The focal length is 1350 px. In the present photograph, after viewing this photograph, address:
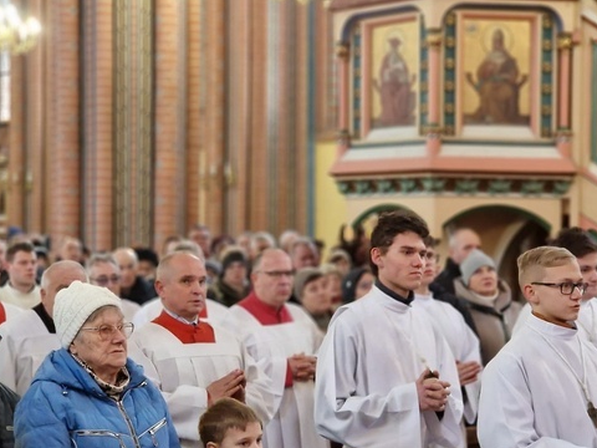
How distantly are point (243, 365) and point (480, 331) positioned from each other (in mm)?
1924

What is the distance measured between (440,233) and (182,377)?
13.4 ft

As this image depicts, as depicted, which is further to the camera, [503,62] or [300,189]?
[300,189]

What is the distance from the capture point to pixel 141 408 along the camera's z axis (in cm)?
426

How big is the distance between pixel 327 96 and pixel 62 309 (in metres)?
15.9

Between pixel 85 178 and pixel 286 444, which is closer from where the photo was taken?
pixel 286 444

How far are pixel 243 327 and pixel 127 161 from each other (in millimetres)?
8622

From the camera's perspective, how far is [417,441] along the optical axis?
5.23 metres

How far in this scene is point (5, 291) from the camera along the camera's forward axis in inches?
319

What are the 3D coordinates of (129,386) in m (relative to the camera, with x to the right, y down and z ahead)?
(-0.54, 0.52, 4.27)

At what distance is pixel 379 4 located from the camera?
982 cm

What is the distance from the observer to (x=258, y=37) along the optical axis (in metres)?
20.2

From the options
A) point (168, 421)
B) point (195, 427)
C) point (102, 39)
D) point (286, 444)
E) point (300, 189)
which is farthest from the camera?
point (300, 189)

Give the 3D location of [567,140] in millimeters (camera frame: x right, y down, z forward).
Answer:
(1921, -598, 9658)

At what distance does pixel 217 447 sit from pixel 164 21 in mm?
11044

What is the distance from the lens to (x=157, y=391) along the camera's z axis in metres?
4.39

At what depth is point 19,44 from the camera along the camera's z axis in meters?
21.8

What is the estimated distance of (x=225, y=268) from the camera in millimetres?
9551

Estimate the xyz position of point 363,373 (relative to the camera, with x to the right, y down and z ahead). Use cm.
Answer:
(27, 61, 546)

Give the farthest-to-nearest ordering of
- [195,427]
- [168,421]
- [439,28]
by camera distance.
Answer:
1. [439,28]
2. [195,427]
3. [168,421]

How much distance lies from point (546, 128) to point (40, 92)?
14793 mm

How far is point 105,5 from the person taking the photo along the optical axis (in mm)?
14998

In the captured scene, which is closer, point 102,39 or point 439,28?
point 439,28
